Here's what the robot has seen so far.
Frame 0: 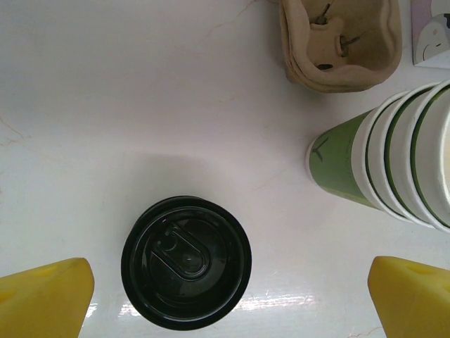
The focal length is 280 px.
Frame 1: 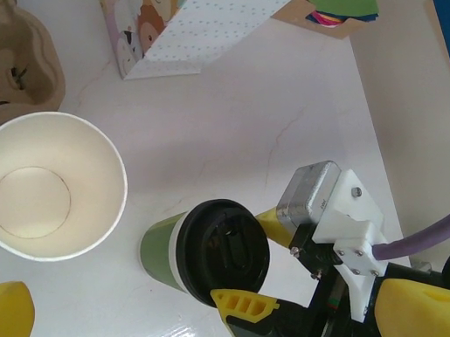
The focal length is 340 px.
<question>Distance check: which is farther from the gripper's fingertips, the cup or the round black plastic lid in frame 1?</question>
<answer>The cup</answer>
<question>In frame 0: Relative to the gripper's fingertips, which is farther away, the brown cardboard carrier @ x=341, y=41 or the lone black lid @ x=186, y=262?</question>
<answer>The brown cardboard carrier</answer>
